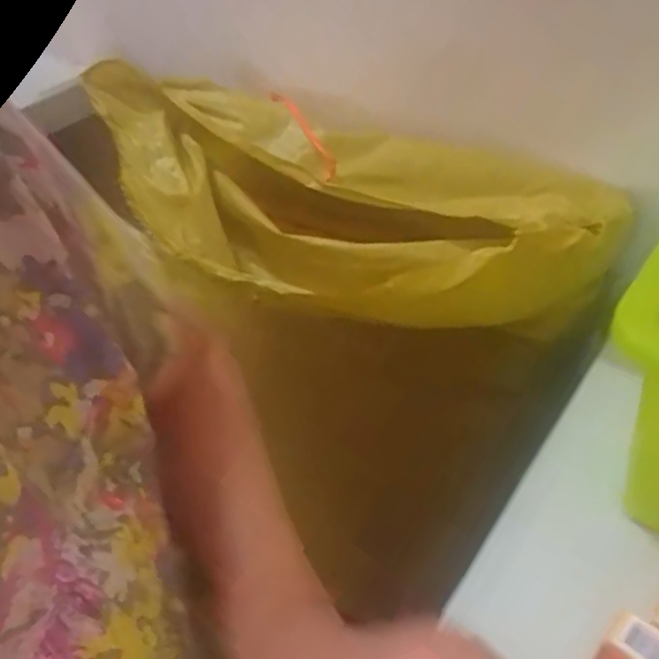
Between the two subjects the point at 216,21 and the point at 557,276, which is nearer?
the point at 557,276

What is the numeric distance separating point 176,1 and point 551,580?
0.852m

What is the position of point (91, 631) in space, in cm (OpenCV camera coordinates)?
(-8.0, 10.2, 22.3)

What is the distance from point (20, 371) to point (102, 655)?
10.2 cm

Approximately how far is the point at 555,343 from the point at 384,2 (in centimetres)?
43.7

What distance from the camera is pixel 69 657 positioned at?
218 mm

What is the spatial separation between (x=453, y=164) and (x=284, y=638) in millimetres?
445

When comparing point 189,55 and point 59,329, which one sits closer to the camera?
point 59,329

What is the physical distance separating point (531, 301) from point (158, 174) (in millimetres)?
348

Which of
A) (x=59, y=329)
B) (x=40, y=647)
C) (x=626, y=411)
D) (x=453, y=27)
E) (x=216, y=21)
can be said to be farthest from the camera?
(x=216, y=21)

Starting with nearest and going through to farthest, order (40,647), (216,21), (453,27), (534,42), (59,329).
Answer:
(40,647) → (59,329) → (534,42) → (453,27) → (216,21)

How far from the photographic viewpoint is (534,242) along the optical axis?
0.481 m

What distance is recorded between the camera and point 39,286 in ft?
0.760

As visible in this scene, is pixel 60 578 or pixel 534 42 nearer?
pixel 60 578

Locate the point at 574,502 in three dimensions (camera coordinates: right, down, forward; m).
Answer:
(0.197, 0.140, 0.533)

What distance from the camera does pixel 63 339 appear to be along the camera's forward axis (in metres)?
0.240

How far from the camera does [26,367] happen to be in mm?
223

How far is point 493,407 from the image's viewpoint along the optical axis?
0.614 m

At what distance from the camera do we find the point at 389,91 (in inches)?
31.96

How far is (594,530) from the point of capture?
525 millimetres

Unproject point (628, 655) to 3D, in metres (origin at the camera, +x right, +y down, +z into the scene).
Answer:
(0.131, 0.143, 0.289)

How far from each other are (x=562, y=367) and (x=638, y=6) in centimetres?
27.6

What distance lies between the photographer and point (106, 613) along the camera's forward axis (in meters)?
0.233
